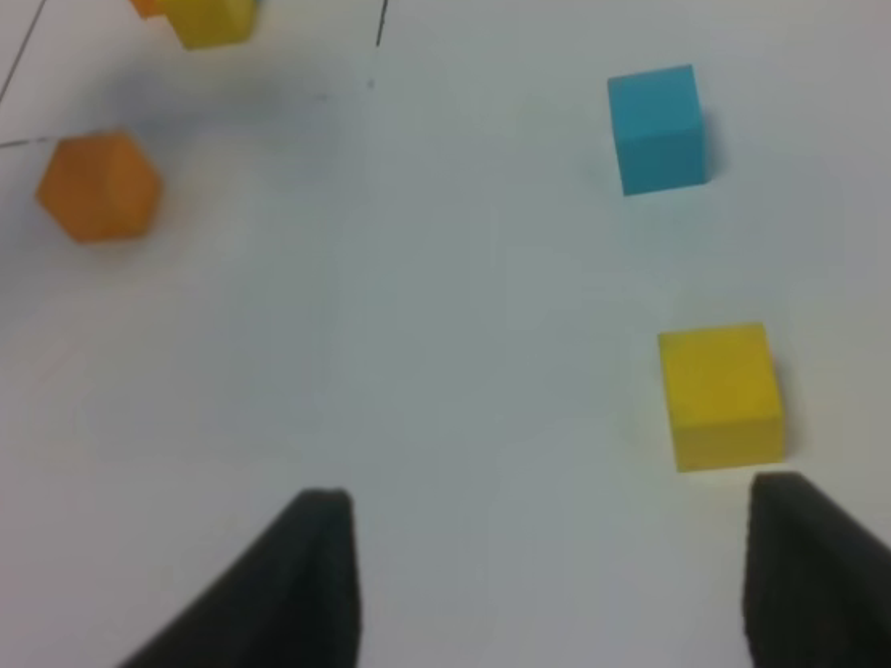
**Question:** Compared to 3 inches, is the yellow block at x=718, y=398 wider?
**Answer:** no

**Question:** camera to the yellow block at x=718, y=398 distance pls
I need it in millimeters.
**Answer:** The yellow block at x=718, y=398 appears at a camera distance of 354 millimeters.

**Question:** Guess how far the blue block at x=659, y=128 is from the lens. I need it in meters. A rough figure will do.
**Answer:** Looking through the camera, the blue block at x=659, y=128 is about 0.43 meters away.

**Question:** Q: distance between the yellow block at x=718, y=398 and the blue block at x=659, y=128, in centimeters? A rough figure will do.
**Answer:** The yellow block at x=718, y=398 and the blue block at x=659, y=128 sit about 14 centimeters from each other.

